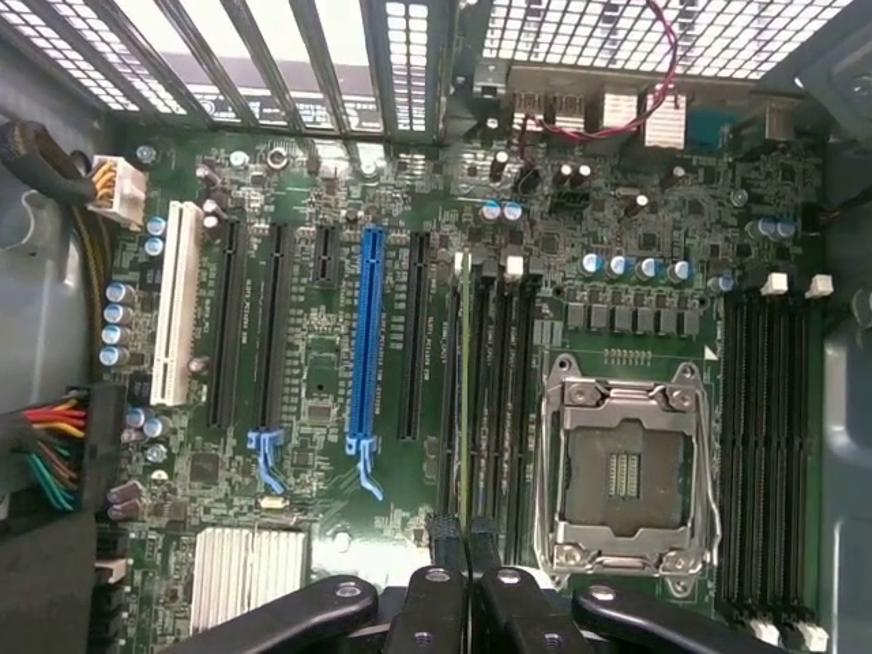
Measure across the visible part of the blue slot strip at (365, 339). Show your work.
Actual span ≈ 11.0 cm
Opposite edges: (364, 488), (367, 226)
Apparent span = sqrt((367 - 364)^2 + (488 - 226)^2) = 262 px
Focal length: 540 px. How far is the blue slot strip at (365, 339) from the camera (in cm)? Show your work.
Depth = focal length * actual span / apparent span = 540 * 11.0 / 262 = 22.7 cm
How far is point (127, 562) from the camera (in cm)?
22.7
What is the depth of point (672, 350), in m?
0.240
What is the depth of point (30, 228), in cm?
19.1
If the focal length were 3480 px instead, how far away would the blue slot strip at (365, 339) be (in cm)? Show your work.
Depth = focal length * actual span / apparent span = 3480 * 11.0 / 262 = 146.1 cm
